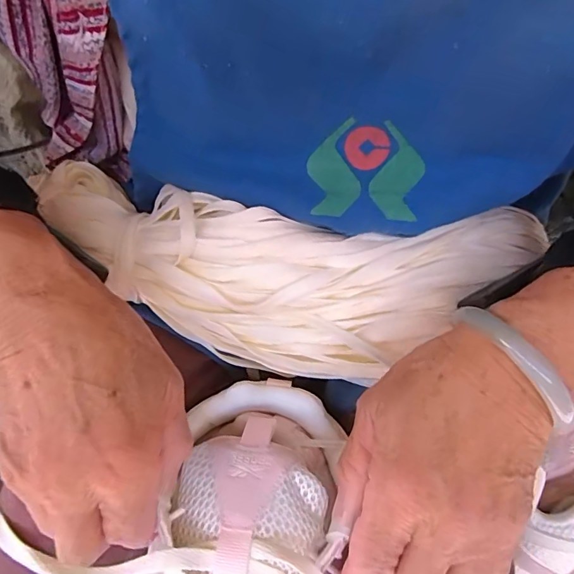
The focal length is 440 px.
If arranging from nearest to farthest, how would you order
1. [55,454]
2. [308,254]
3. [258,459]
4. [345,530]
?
[55,454] < [345,530] < [258,459] < [308,254]

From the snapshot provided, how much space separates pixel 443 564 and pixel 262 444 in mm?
97

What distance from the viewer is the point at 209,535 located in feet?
0.674

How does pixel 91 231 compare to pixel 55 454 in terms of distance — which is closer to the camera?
pixel 55 454

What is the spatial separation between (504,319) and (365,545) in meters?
0.112

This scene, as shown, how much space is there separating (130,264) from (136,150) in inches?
2.65

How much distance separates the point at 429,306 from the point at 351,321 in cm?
4.8

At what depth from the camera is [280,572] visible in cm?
19.3

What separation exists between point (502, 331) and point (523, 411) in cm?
3.3

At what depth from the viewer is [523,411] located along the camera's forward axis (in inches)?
7.04

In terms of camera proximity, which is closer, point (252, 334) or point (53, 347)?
point (53, 347)

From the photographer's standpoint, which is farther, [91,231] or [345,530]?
[91,231]

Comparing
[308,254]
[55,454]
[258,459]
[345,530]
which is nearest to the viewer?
[55,454]

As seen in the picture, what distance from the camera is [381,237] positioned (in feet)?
0.875

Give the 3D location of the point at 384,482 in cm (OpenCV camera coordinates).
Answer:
(3.8, 7.6, 17.1)

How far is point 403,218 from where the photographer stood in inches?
9.73

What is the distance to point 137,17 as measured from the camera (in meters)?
0.181

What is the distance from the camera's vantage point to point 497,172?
9.47 inches

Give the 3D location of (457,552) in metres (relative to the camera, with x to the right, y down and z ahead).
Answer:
(0.067, 0.104, 0.171)

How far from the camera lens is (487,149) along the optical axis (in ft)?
0.752

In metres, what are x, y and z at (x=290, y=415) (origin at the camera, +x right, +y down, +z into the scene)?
(0.002, 0.077, 0.264)

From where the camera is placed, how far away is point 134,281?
25.8cm

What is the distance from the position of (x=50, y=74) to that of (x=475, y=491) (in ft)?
0.961
